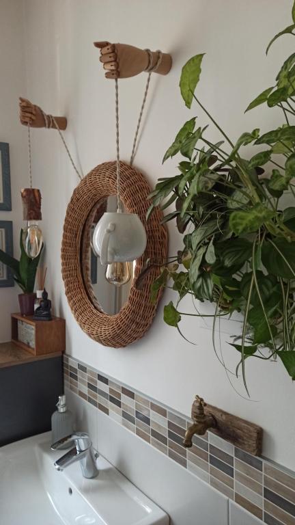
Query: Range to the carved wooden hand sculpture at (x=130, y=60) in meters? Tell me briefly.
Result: Estimated at 1.35 m.
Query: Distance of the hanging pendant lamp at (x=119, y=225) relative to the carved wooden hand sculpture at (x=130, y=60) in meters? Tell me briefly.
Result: I get 0.40 m.
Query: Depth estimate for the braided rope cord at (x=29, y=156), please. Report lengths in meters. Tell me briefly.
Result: Maybe 2.05 m.
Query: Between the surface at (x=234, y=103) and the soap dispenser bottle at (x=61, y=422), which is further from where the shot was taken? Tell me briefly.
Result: The soap dispenser bottle at (x=61, y=422).
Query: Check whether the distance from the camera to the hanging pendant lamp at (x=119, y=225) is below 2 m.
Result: Yes.
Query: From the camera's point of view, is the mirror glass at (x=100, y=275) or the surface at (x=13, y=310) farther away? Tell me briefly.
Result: It's the surface at (x=13, y=310).
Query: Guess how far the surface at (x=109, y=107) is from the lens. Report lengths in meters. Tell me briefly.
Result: That's 1.63 m.
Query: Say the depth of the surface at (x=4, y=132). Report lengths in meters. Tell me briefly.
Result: About 2.10 m.
